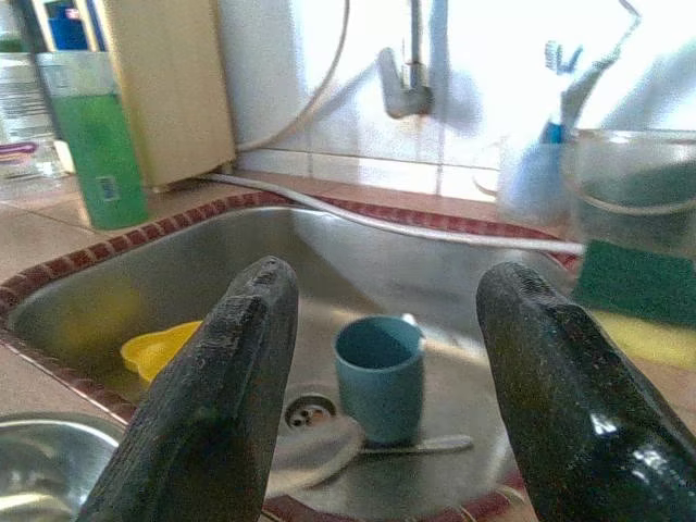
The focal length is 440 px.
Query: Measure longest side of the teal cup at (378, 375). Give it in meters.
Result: 0.115
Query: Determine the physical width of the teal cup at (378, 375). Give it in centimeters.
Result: 7.1
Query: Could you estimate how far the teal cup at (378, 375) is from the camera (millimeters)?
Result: 343
